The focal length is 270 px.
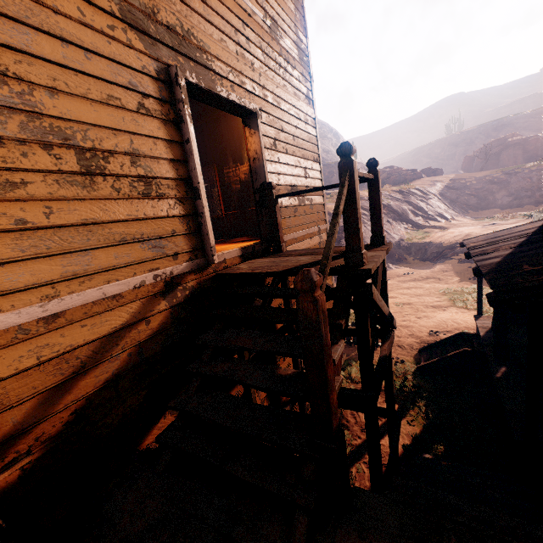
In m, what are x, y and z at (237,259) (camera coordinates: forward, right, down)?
(4.14, -0.51, -0.19)

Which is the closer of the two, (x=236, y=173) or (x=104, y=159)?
(x=104, y=159)

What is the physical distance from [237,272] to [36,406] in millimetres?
2136

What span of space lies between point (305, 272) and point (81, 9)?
9.97ft

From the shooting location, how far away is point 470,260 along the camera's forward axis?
18125 mm

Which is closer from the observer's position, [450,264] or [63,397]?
[63,397]

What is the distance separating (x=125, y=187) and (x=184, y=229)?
2.59 feet

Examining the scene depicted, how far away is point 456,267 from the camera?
59.6 feet

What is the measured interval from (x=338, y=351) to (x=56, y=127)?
2.94 m

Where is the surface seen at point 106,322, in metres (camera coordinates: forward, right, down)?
(2.48, -1.51, 0.47)

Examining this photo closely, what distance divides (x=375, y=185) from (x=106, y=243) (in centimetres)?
328

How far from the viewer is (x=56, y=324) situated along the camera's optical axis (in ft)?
7.04

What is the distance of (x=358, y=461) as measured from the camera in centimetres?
595

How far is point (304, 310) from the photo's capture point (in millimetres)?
1695

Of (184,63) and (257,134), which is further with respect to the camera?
(257,134)

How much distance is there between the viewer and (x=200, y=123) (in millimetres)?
8742

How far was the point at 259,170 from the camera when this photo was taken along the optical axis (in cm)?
471

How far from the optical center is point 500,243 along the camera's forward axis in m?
7.27

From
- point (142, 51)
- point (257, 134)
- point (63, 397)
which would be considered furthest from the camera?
point (257, 134)

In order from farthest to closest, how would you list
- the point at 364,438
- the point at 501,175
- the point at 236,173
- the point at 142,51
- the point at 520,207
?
the point at 501,175 → the point at 520,207 → the point at 236,173 → the point at 364,438 → the point at 142,51

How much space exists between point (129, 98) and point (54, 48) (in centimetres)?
63

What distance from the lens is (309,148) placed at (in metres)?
6.66

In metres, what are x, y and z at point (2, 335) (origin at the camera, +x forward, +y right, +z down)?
(1.88, -1.87, 0.44)
